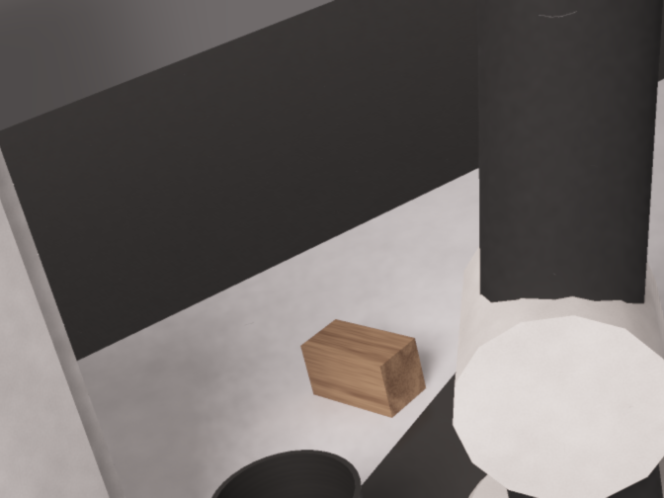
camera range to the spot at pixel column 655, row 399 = 52.9 centimeters.
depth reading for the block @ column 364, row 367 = 79.0 centimeters.
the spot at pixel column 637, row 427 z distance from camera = 53.6 centimeters.
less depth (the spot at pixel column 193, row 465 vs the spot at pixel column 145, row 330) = The spot at pixel column 193, row 465.
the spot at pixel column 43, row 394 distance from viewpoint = 52.6 centimeters.
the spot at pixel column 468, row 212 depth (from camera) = 105.1 centimeters.
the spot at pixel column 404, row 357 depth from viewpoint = 79.6 centimeters.
